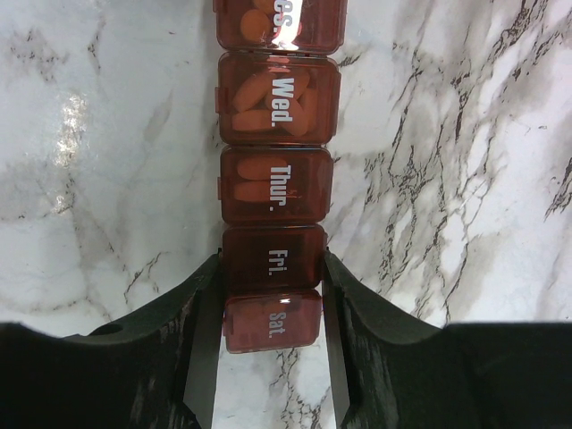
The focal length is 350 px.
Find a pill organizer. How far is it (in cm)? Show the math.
Position in the image: (279, 26)
Opposite edges: (216, 27), (344, 27)
Apparent size = 344 - 216 = 128 px
Real size: about 3.9 cm
Distance from the camera = focal length * real size / apparent size = 350 * 3.9 / 128 = 10.7 cm
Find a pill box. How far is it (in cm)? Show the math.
Position in the image: (277, 100)
Opposite edges: (216, 98), (338, 99)
Apparent size = sqrt((338 - 216)^2 + (99 - 98)^2) = 122 px
Real size: about 4.0 cm
Distance from the camera = focal length * real size / apparent size = 350 * 4.0 / 122 = 11.5 cm
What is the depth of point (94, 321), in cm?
15.3
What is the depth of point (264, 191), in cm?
12.2
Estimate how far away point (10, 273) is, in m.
0.14
